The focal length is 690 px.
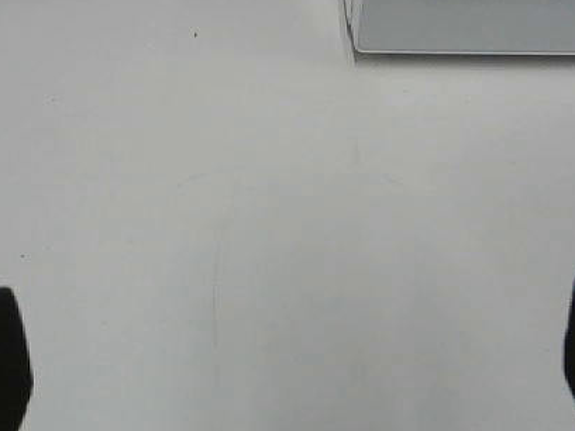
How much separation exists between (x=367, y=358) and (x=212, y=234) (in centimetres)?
12.4

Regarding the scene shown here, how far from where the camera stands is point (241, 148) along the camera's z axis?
48.4 cm

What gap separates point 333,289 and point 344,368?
51 millimetres

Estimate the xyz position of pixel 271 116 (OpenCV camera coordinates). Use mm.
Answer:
(-12, -72, 504)

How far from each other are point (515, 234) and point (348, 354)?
141mm

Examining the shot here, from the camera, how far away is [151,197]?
455mm

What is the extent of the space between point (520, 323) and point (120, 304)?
23.3 centimetres

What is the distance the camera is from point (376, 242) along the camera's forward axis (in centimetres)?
43.9

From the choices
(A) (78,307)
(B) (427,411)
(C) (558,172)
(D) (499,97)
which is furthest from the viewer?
(D) (499,97)

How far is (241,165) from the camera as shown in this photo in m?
0.474

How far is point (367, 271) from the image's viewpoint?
42.6 centimetres

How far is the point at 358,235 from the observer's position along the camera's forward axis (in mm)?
441

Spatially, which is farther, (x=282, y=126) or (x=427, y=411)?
(x=282, y=126)

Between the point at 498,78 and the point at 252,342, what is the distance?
0.293m

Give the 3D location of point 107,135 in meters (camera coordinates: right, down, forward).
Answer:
(-0.125, -0.056, 0.487)

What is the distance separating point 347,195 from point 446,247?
0.239 feet

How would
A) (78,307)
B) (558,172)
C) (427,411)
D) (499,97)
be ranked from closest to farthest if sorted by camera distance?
(427,411) < (78,307) < (558,172) < (499,97)

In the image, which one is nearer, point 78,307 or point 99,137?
point 78,307

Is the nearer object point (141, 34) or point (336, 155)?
point (336, 155)

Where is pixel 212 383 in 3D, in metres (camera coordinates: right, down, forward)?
(-0.041, 0.091, 0.379)

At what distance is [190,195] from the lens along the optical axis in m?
0.458

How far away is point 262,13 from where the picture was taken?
0.577 metres

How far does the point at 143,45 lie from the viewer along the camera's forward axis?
0.547 m
